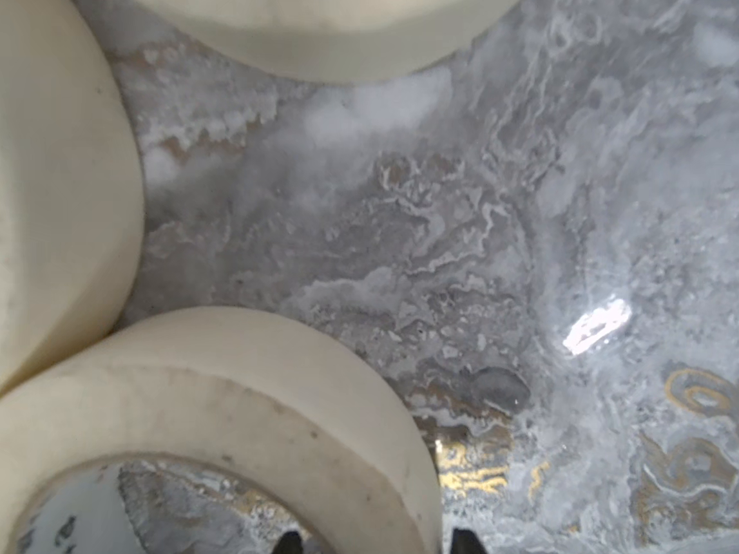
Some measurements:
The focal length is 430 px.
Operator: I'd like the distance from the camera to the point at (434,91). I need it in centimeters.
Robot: 9.9 centimeters
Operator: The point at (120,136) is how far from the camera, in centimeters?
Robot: 10.3 centimeters
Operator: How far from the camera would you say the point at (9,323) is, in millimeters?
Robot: 83 millimeters
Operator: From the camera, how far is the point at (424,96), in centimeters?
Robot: 10.0 centimeters
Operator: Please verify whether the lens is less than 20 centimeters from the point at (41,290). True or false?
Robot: True
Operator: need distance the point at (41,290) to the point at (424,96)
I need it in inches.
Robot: 3.4 inches
